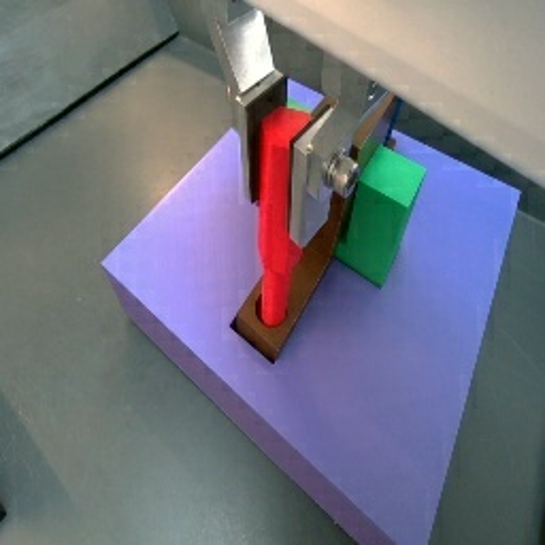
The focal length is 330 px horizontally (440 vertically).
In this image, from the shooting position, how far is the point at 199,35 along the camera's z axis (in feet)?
1.56

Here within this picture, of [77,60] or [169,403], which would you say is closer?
[169,403]

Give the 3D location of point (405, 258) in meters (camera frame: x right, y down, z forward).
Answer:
(0.098, -0.007, 0.232)

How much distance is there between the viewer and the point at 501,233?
0.24 metres

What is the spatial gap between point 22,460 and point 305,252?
21.8 centimetres

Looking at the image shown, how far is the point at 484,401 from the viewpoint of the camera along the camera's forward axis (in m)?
0.24

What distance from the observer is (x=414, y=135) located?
1.174 ft

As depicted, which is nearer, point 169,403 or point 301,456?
point 301,456

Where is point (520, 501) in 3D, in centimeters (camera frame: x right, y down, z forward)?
(16.1, 10.9, 21.0)

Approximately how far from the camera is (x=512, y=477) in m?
0.22

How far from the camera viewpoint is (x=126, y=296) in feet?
0.77

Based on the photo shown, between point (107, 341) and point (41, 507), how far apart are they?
90mm

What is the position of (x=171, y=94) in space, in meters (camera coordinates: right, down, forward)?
(-0.122, -0.171, 0.424)

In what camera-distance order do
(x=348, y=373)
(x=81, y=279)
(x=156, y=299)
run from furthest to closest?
(x=81, y=279), (x=156, y=299), (x=348, y=373)

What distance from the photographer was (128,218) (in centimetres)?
32.4

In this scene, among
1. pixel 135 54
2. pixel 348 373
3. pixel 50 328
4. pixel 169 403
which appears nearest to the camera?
pixel 348 373

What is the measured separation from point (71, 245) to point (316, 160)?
278mm

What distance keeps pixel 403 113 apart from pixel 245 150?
28.1cm

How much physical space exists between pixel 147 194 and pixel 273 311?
0.689ft

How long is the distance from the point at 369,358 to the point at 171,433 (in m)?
0.14

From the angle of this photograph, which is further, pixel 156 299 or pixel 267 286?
pixel 156 299

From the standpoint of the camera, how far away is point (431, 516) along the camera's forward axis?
15.8 centimetres

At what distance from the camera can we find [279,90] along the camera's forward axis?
136 mm
